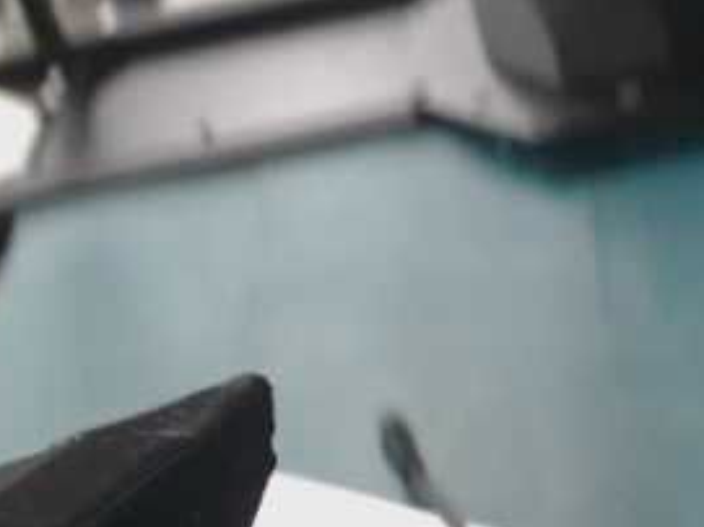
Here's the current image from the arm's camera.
the spot at pixel (687, 333) camera distance (cm)	63.6
the spot at pixel (94, 167) distance from lens (cm)	86.7
farther from lens, the spot at pixel (164, 185) or the spot at pixel (300, 406)	spot at pixel (164, 185)
camera range to the spot at pixel (520, 208) (cm)	73.7
